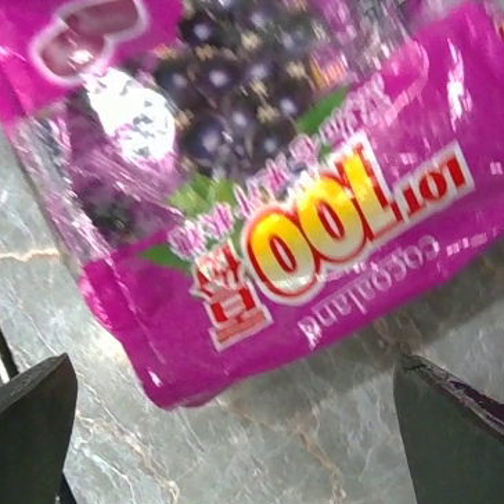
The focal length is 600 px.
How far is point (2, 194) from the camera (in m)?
0.249
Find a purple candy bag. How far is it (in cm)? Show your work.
Position in the image: (288, 133)
Edge pixels: (46, 210), (474, 1)
Size in pixels = sqrt((474 - 46)^2 + (210 - 1)^2) = 476 px
Actual size ≈ 12.6 cm
Distance = focal length * actual size / size in pixels = 600 * 12.6 / 476 = 15.9 cm
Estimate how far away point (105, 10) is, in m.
0.181
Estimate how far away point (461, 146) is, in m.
0.145
